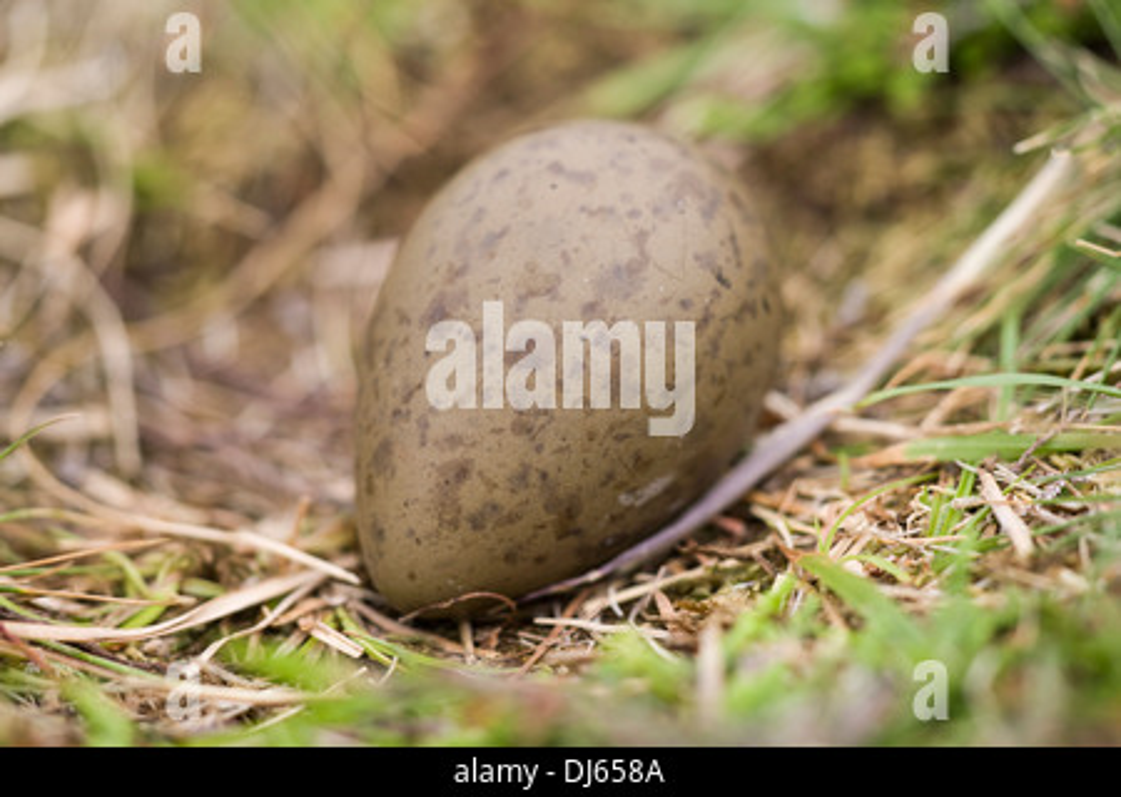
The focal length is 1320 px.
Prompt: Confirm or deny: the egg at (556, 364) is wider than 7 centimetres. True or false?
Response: False

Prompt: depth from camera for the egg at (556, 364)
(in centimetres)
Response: The depth is 14 centimetres.

